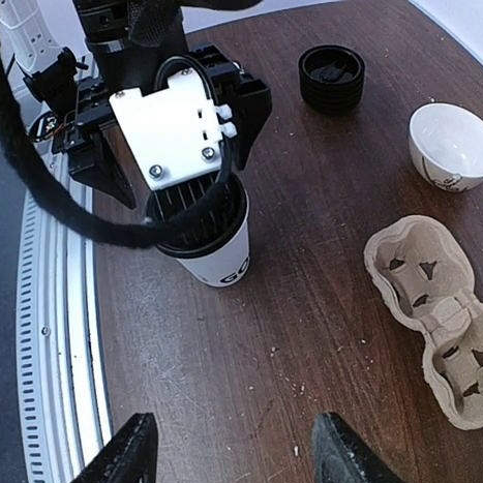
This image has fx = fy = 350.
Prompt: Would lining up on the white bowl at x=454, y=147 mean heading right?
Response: Yes.

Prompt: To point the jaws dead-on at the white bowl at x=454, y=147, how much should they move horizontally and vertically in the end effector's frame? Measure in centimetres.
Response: 28.4 centimetres right, then 5.3 centimetres up.

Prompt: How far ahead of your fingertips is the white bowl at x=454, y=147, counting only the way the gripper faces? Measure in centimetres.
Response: 32.7 centimetres.

